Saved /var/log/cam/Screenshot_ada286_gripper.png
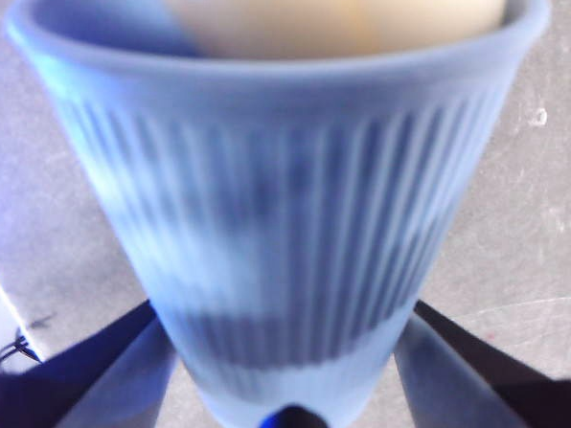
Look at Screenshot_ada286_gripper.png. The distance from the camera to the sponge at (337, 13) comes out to 5 inches.
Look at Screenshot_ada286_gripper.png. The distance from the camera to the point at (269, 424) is 3 inches.
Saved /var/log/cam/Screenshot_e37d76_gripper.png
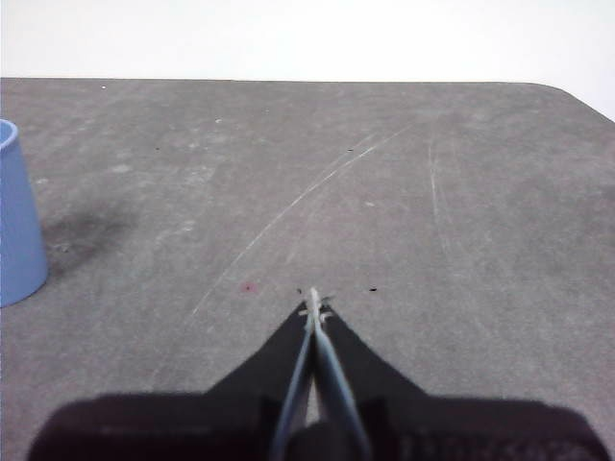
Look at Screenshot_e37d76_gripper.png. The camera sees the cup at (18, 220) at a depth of 10 inches.
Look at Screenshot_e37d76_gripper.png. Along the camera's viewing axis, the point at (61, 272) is 12 inches out.
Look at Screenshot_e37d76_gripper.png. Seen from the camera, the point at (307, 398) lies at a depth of 4 inches.
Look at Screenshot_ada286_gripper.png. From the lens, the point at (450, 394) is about 2 inches away.
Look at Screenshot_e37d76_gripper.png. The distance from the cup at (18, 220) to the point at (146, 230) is 4 inches.
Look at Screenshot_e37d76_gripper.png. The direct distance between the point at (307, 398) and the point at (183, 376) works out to 6 inches.
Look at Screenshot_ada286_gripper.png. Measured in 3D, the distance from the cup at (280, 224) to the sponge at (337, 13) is 4 inches.
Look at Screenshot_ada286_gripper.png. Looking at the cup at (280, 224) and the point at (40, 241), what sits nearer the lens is the cup at (280, 224).
